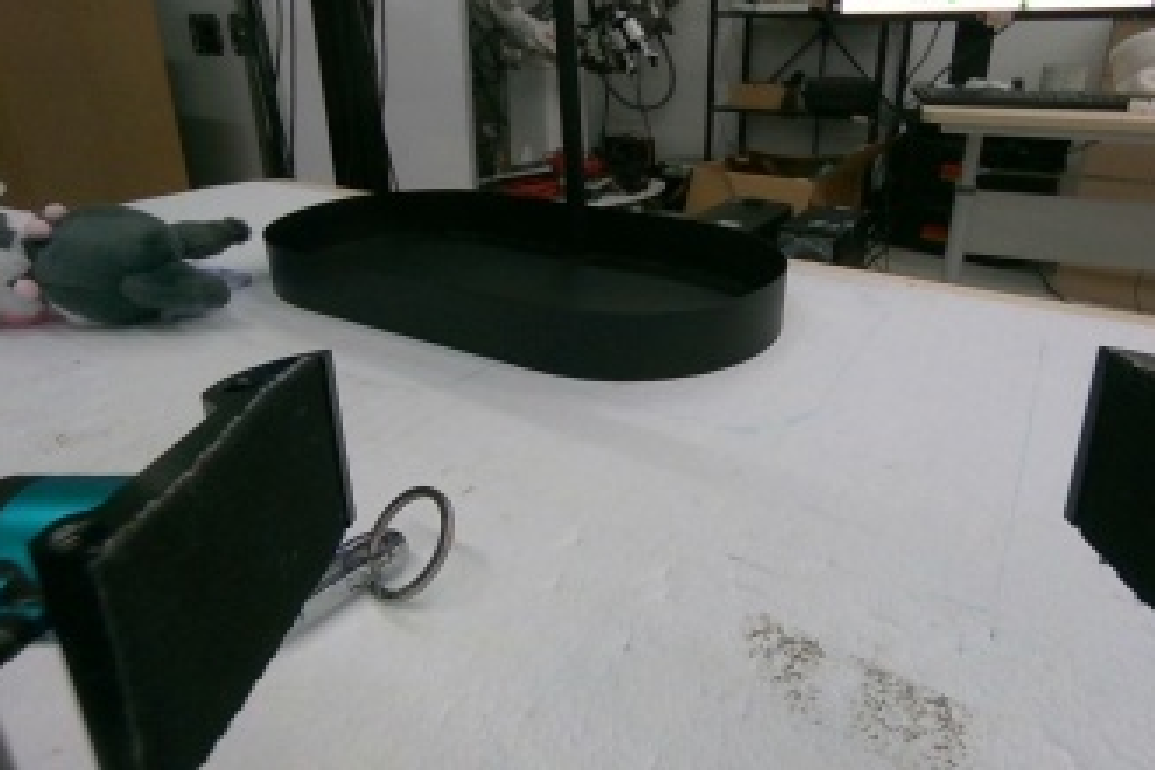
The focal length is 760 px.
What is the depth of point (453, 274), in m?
0.437
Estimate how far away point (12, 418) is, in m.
0.279
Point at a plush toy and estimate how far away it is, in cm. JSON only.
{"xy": [15, 267], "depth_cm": 34.0}
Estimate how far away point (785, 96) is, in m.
2.902
